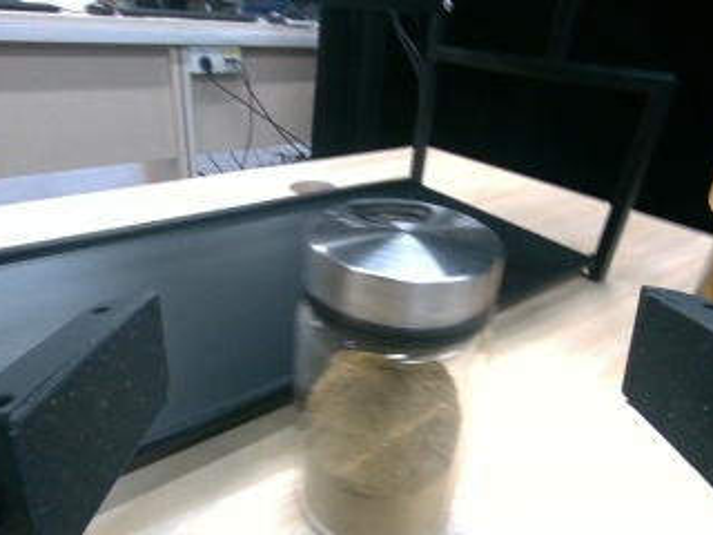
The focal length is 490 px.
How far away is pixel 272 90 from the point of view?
162.3cm

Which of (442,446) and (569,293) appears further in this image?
(569,293)

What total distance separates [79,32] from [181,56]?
26.9 centimetres

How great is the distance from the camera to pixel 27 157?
50.62 inches

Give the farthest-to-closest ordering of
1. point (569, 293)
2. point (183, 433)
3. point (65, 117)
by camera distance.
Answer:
point (65, 117) → point (569, 293) → point (183, 433)

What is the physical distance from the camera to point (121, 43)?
4.175ft

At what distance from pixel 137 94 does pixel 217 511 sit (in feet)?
4.758

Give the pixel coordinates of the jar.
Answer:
[391,368]

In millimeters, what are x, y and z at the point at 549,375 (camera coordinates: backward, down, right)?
(-266, 60, 106)

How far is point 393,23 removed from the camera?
54.29 inches

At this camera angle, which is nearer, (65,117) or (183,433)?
(183,433)

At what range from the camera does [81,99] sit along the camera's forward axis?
130.2cm

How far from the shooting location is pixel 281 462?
0.669ft

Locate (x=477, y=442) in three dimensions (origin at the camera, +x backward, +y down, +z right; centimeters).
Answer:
(-22.0, 8.0, 5.5)

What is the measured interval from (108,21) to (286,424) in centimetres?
140.2

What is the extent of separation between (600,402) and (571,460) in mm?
49

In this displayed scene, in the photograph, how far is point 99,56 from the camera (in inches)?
50.59

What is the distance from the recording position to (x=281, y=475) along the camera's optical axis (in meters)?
0.198
